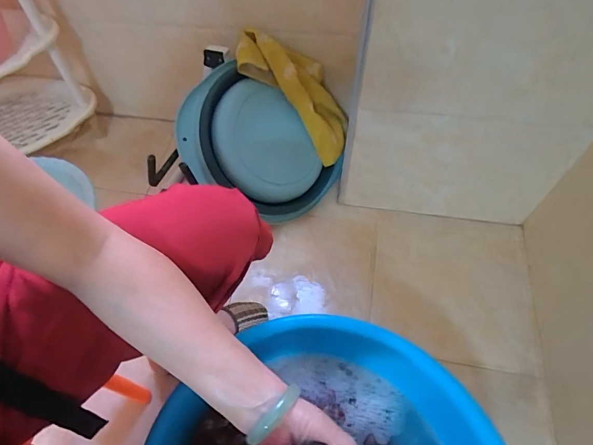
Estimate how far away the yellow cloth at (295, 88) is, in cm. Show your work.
Endpoints: (241, 33), (344, 148)
Actual size ≈ 34.1 cm
Apparent size = √((344 - 241)² + (148 - 33)²) = 154 px
Focal length ≈ 380 px
Depth = focal length × actual size / apparent size = 380 × 34.1 / 154 = 84.1 cm
